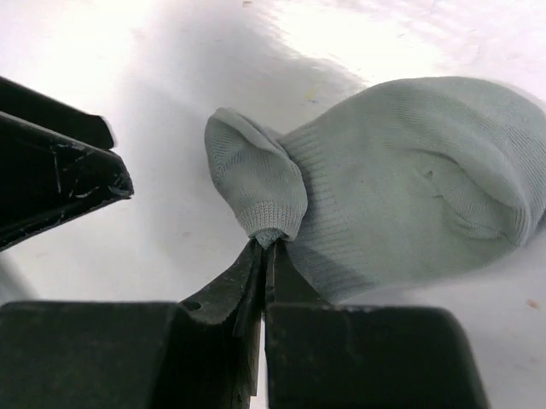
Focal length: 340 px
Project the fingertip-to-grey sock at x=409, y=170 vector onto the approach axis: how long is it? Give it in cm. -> ~1.1 centimetres.
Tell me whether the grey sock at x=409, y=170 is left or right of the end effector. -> Right.
